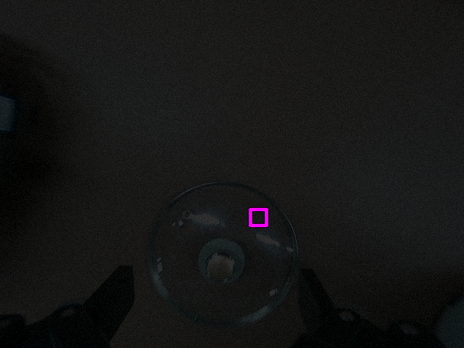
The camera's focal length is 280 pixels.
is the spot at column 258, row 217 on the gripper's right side Yes.
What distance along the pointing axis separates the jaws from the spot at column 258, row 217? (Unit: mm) 287
